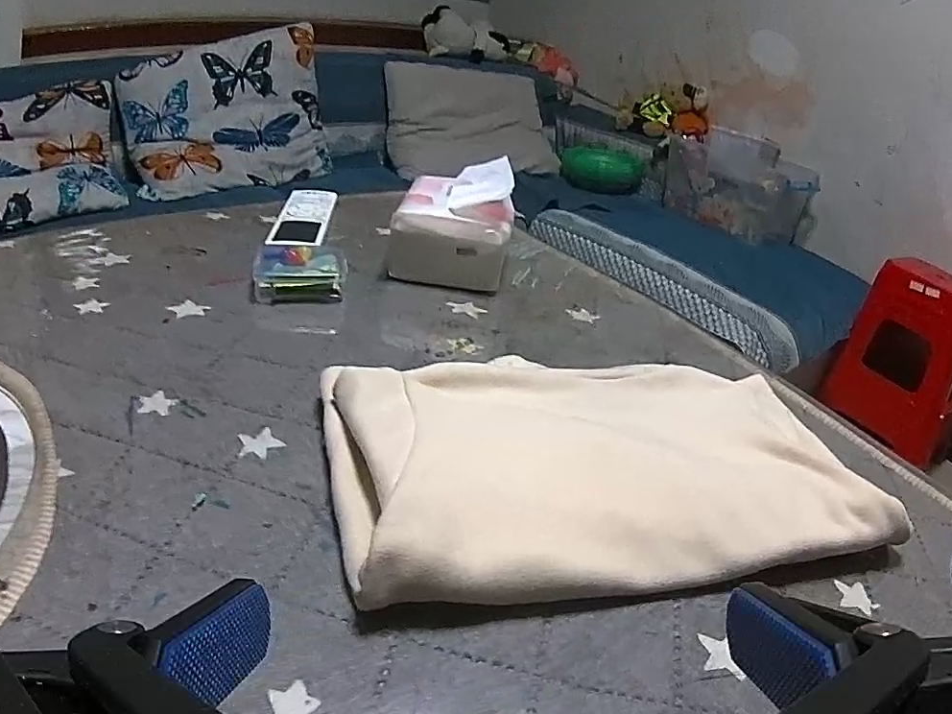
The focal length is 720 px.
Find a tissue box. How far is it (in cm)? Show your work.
Position in the image: (434, 243)
Edge pixels: (390, 223), (508, 243)
Span in pixels = sqrt((508 - 390)^2 + (243 - 223)^2) = 120 px
True span: about 8.8 cm
Distance from the camera = focal length * true span / span in pixels = 720 * 8.8 / 120 = 52.8 cm
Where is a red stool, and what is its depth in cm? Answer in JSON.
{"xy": [903, 368], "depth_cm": 158.7}
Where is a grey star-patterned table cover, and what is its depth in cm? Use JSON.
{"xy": [178, 391], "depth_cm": 36.0}
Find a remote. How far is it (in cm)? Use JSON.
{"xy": [305, 213], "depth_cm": 59.6}
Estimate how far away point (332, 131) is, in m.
2.08
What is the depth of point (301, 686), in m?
0.22
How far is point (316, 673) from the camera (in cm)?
22.8
